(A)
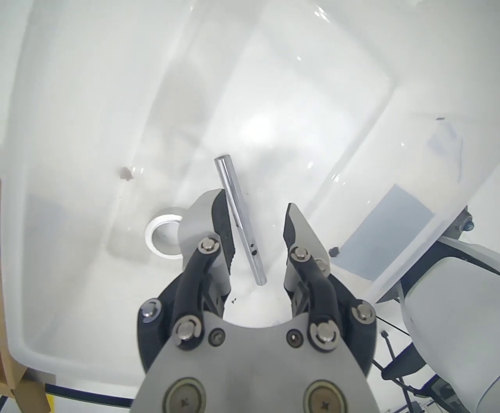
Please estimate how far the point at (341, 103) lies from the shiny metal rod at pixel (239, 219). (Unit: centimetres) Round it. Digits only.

14

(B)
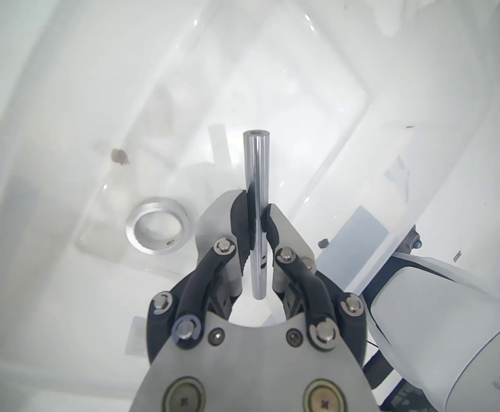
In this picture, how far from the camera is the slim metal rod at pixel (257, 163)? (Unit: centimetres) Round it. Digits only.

11

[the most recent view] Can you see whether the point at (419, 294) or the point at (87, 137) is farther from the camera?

point at (419, 294)

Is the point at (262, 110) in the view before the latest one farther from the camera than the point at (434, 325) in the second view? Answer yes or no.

no

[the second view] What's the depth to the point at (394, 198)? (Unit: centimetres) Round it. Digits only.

26

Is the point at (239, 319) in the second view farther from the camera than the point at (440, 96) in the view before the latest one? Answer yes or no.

yes

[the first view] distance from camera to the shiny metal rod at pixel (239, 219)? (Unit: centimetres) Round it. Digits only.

19

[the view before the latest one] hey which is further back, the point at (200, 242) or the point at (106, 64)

point at (106, 64)

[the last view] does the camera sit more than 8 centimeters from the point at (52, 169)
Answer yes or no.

yes

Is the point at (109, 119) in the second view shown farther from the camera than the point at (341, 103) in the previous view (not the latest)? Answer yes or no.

no

